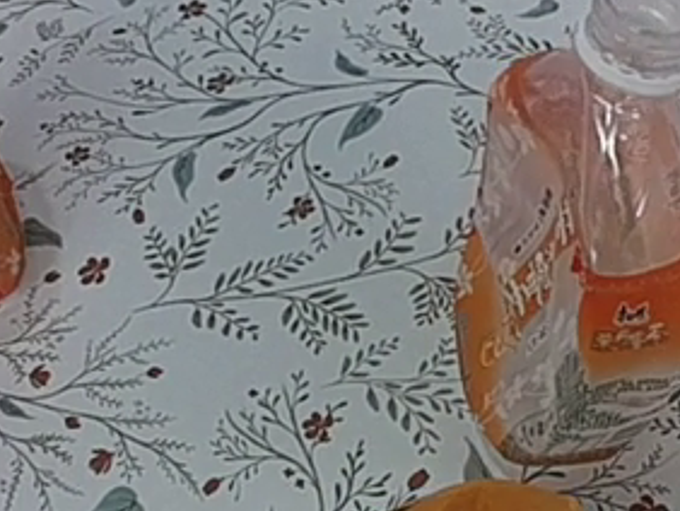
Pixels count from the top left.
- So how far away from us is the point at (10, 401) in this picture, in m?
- Around 0.362 m.
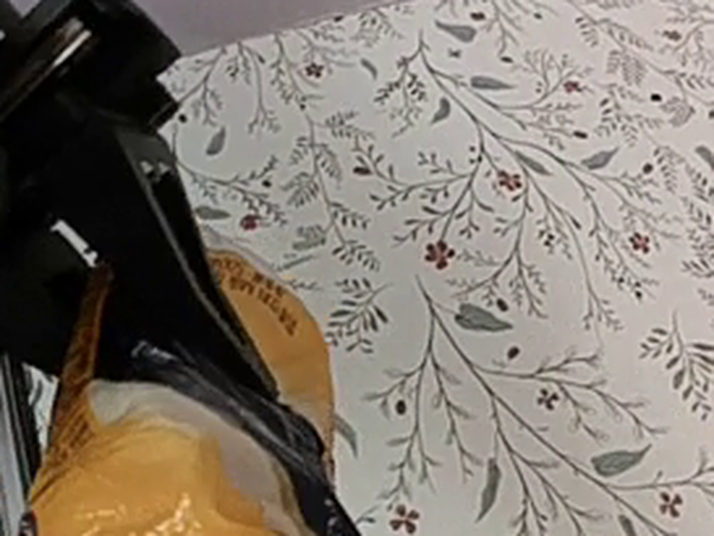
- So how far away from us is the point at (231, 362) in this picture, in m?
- Around 0.199 m.
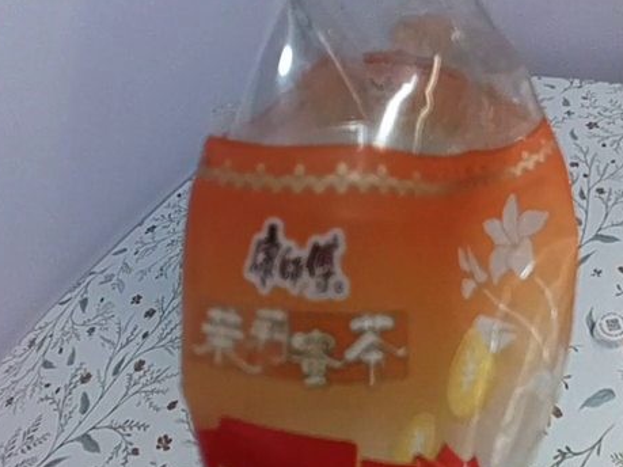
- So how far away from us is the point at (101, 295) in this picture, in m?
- Around 0.564 m.
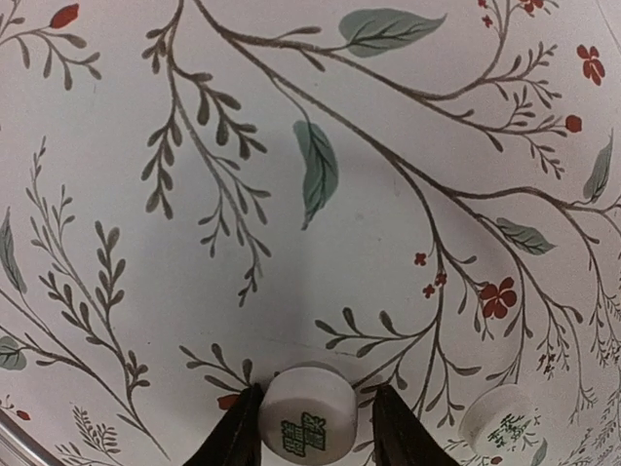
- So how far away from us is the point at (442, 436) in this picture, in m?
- Around 0.106 m.
